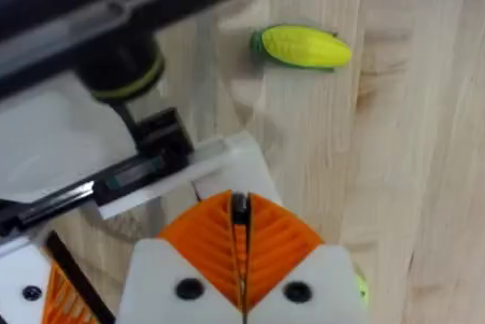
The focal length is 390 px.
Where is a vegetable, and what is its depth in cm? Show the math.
Position in the image: (302, 47)
Endpoints: (251, 41), (350, 52)
Span in pixels = sqrt((350 - 251)^2 + (52 - 41)^2) = 100 px
Actual span: about 8.8 cm
Distance from the camera = focal length * actual span / span in pixels = 390 * 8.8 / 100 = 34.3 cm
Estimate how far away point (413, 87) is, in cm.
38.2
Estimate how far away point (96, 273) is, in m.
0.41
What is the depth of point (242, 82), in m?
0.36
